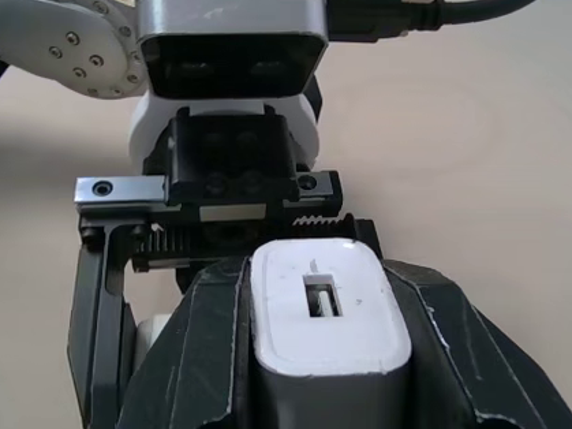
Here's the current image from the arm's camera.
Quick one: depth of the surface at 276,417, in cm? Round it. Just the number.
7
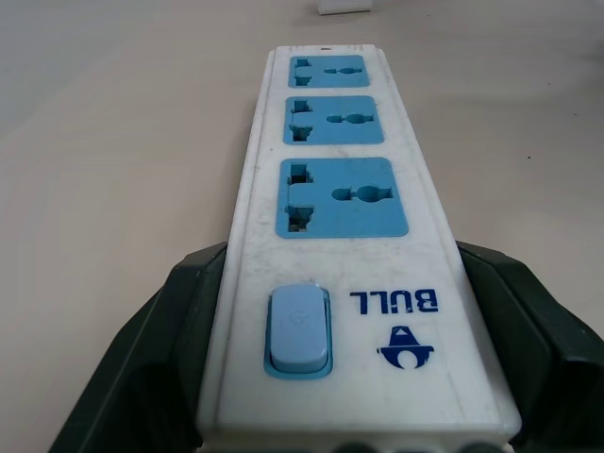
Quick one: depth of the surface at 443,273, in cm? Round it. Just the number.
8
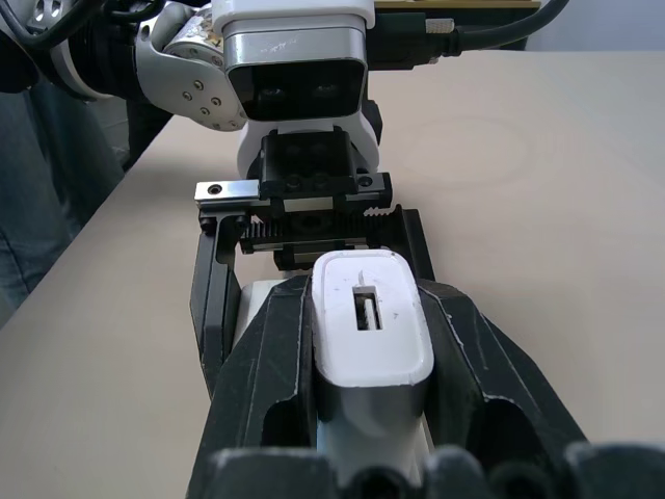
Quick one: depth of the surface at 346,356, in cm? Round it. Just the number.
7
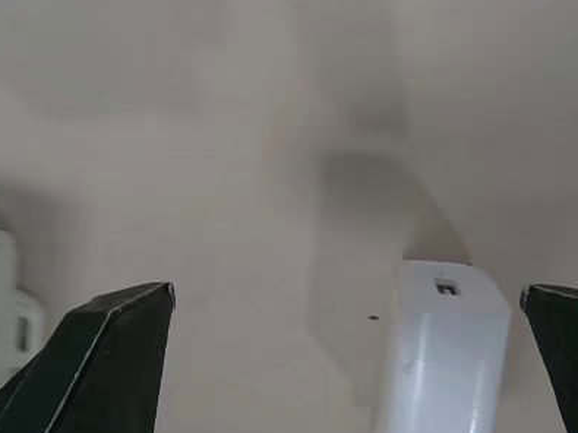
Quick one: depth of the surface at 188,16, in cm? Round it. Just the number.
15
